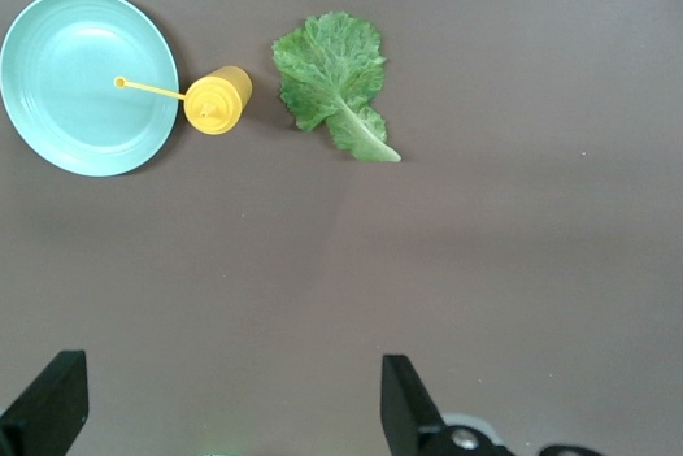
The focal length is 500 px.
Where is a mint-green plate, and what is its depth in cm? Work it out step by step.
Position in the image: (79, 38)
Opposite edges: (20, 14), (156, 150)
Size in the image = √((156 − 20)² + (150 − 14)²) = 192 px
Real size ≈ 19.7 cm
Depth = focal length × real size ÷ size in the image = 500 × 19.7 ÷ 192 = 51.3 cm
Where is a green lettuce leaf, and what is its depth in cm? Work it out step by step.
Position in the image: (330, 63)
Opposite edges: (322, 15), (343, 149)
Size in the image = √((343 − 322)² + (149 − 15)²) = 136 px
Real size ≈ 14.0 cm
Depth = focal length × real size ÷ size in the image = 500 × 14.0 ÷ 136 = 51.5 cm
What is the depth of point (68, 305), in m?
0.643
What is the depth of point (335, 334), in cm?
62.4
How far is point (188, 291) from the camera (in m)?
0.624
